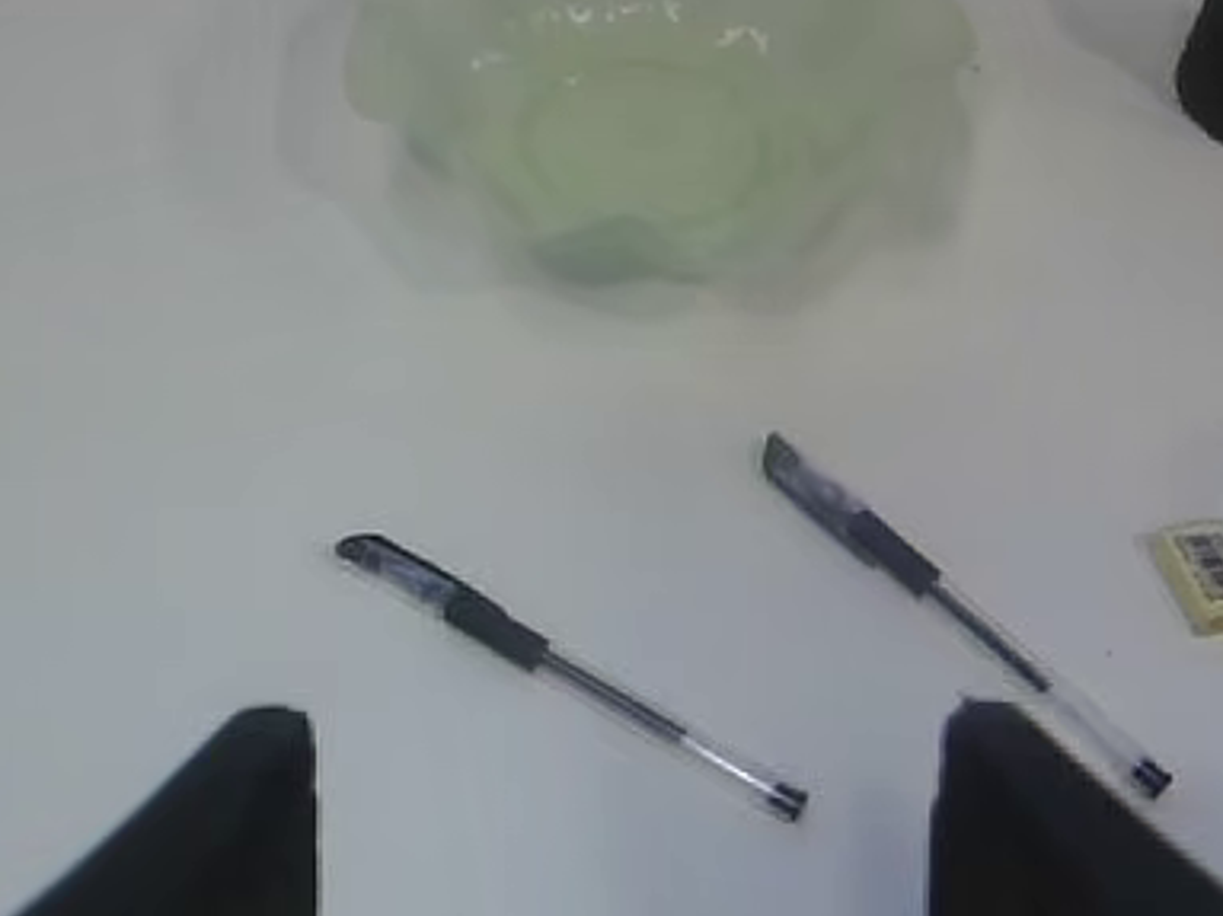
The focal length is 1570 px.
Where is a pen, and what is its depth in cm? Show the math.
Position in the image: (825, 502)
Opposite edges: (763, 448), (1163, 786)
Size in pixels = √((1163 - 763)² + (786 - 448)²) = 524 px
Actual size ≈ 14.7 cm
Distance from the camera = focal length × actual size / size in pixels = 1570 × 14.7 / 524 = 44.0 cm
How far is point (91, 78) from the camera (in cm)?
58.1
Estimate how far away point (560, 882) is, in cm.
40.3
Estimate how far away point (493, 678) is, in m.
0.44
